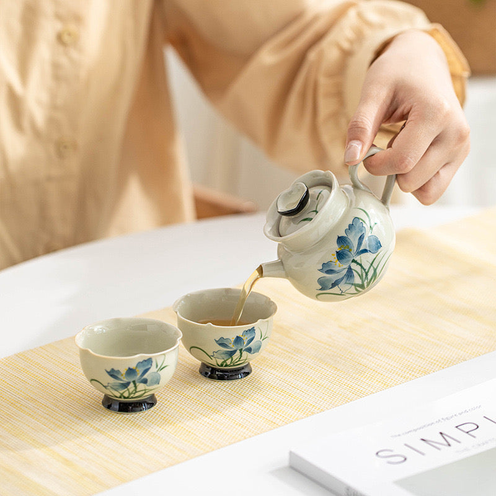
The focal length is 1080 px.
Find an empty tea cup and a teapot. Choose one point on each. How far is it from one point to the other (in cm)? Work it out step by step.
Empty tea cup: at (128, 361), depth ≈ 65.7 cm
Teapot: at (331, 234), depth ≈ 71.1 cm
Gap across the image ≈ 15.0 cm
Depth gap = 71.1 - 65.7 = 5.4 cm
Straight-line distance = √(gap across the image² + depth gap²) = √(15.0² + 5.4²) = 15.9 cm
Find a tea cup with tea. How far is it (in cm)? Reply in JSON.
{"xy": [221, 332], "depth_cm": 70.1}
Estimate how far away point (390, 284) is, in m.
0.895
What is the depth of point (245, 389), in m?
0.711
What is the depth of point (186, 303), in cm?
75.3
